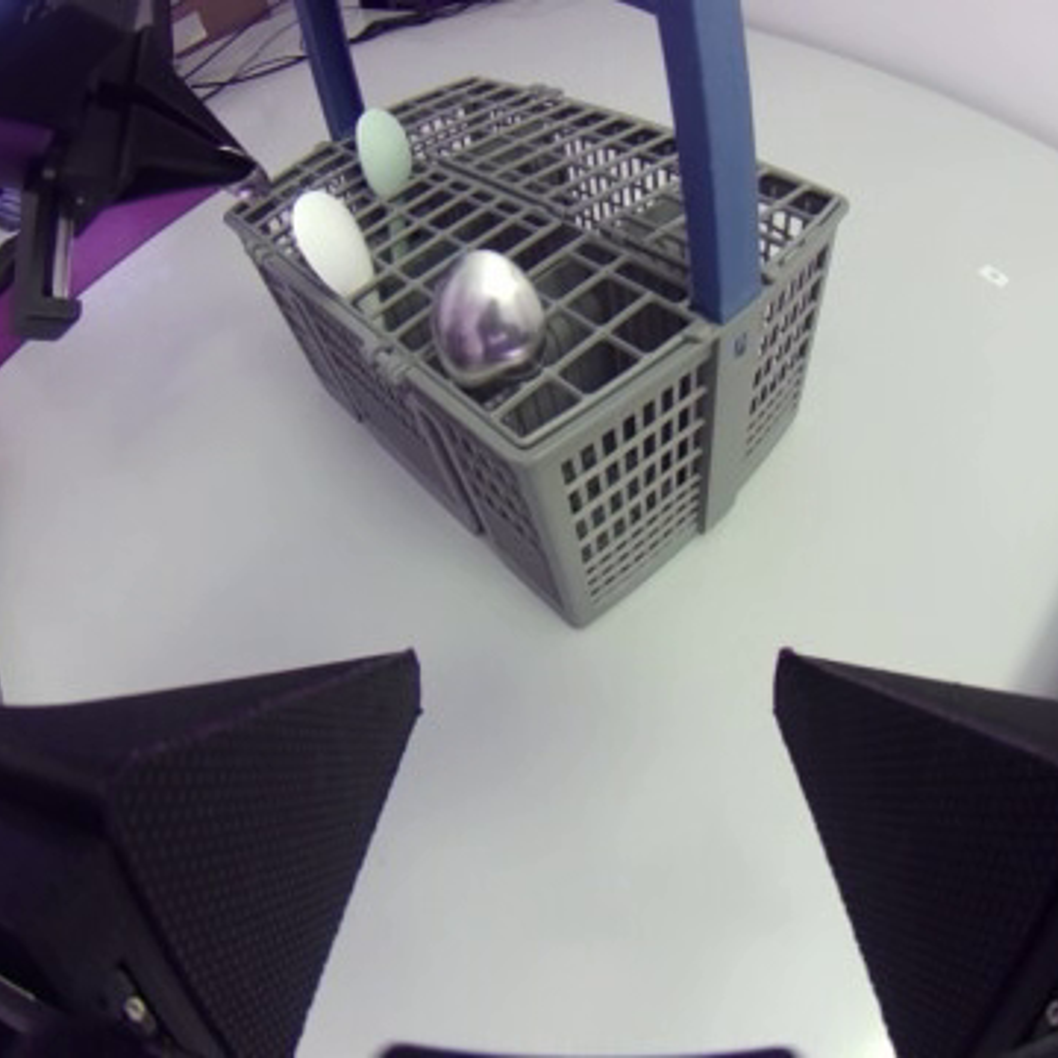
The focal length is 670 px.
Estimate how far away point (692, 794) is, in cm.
21.7
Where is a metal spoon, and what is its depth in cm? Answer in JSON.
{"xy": [489, 307], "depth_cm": 15.3}
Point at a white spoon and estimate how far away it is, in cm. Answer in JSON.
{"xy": [330, 236], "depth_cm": 18.0}
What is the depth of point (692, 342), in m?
0.167
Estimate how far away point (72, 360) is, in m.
0.407
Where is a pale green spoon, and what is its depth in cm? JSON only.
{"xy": [383, 136], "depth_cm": 21.2}
